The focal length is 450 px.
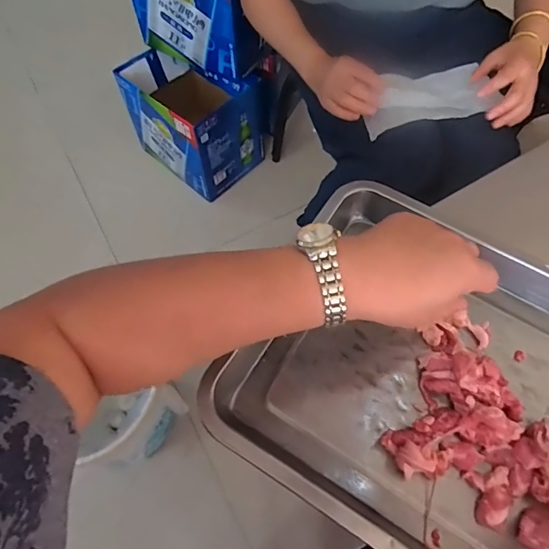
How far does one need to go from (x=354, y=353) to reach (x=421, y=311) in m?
0.138

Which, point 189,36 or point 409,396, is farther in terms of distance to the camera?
point 189,36

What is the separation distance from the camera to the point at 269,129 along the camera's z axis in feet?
3.949

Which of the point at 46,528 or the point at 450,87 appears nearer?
the point at 46,528

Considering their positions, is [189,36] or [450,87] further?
[189,36]

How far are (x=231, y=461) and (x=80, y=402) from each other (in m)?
0.650

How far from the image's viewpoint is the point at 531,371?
40.9cm

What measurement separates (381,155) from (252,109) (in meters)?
0.517

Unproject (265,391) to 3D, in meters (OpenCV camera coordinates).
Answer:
(-0.007, 0.103, 0.406)

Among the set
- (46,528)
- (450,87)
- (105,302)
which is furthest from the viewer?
(450,87)

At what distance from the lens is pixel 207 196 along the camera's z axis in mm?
1165

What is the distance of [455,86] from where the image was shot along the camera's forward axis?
64.7cm

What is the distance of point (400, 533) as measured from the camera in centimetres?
35.6

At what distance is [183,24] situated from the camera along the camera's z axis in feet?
3.114

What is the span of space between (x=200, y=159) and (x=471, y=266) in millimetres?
843

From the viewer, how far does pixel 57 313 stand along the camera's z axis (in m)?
0.275

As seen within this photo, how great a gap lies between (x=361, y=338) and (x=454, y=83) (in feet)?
1.489

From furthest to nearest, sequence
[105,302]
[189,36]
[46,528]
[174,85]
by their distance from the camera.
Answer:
1. [174,85]
2. [189,36]
3. [105,302]
4. [46,528]

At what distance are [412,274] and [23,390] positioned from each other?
0.745ft

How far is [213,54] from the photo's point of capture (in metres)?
0.971

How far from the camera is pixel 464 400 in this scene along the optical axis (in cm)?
38.9

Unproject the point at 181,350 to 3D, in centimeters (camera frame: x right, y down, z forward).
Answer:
(-6.1, 5.0, 30.7)

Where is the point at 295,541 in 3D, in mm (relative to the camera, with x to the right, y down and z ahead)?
(40, 470, 831)
